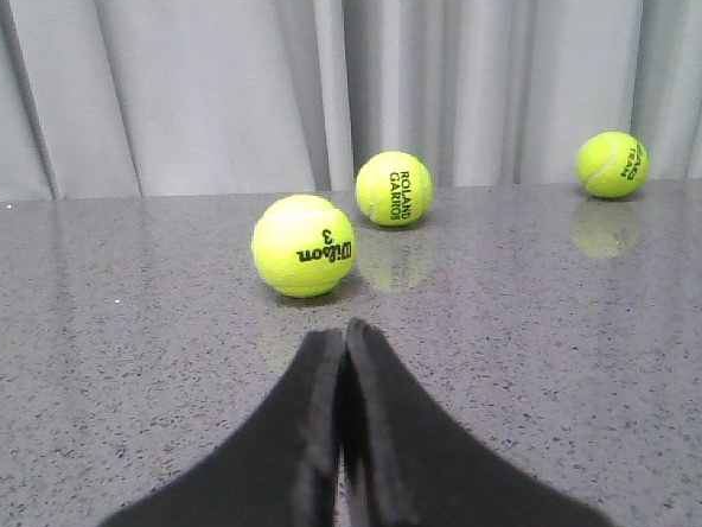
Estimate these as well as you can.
**Which of point <593, 444> and point <639, 315> is at the greater distance from the camera?
1) point <593, 444>
2) point <639, 315>**
2) point <639, 315>

**How far off is point <42, 67> from whoever took this picture?
1) 103 in
2) 23 in
3) 11 in
4) 49 in**
2) 23 in

**Which is nearer to the camera, would you say: point <191, 176> or point <29, 355>?
1) point <29, 355>
2) point <191, 176>**
1) point <29, 355>

**Tell me how far it is between point <593, 444> and point <29, 355>.
1) 12 in
2) 6 in**
1) 12 in

**Does point <397, 463> appear closer to the camera than point <620, 508> in this picture?
1) Yes
2) No**
1) Yes

